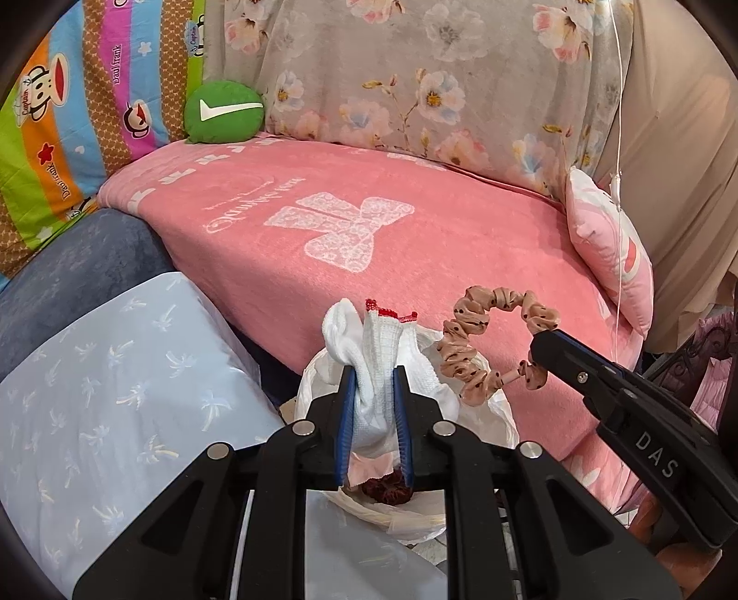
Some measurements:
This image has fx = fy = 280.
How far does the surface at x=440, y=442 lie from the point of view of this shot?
about 72 millimeters
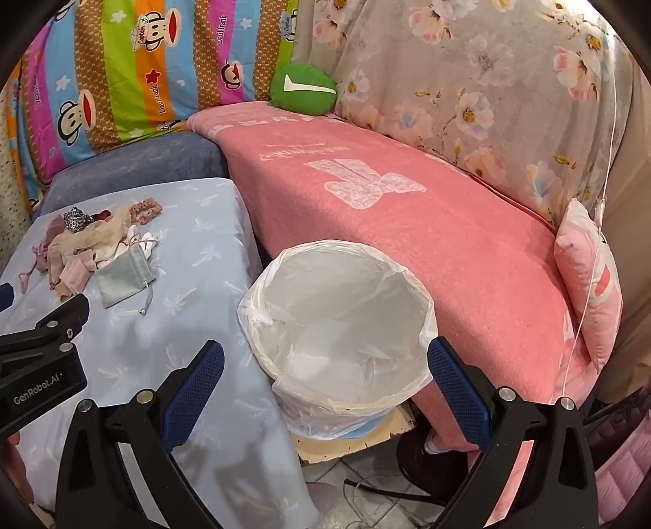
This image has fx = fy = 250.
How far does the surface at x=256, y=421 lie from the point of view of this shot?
about 210 millimeters
